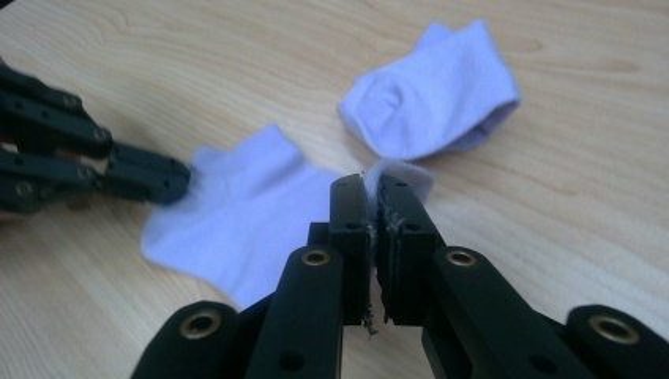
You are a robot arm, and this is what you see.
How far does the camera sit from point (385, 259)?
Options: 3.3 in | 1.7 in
3.3 in
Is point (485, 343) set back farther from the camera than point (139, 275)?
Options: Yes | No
No
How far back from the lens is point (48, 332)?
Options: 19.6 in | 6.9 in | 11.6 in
6.9 in
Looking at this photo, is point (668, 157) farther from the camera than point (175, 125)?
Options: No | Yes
No
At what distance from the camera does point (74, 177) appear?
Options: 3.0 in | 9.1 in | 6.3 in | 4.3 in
6.3 in
